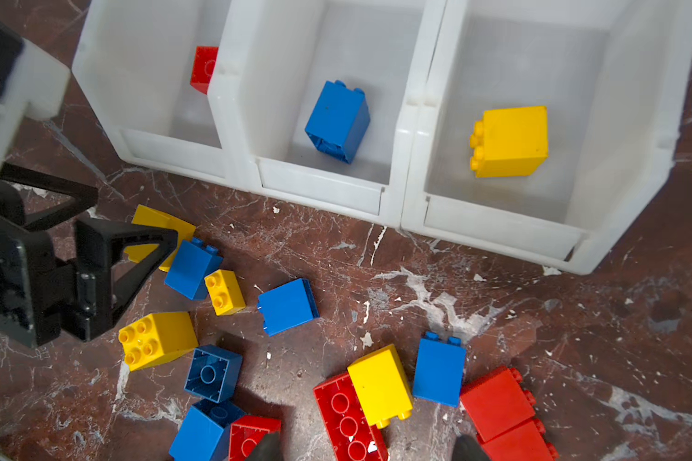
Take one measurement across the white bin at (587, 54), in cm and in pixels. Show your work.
Real size ≈ 12.0 cm
Edge pixels: (426, 89), (676, 139)
Size in pixels = √((676 − 426)² + (139 − 89)²) = 255 px
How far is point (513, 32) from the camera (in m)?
0.236
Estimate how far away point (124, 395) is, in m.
0.278
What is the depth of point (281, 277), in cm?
25.9
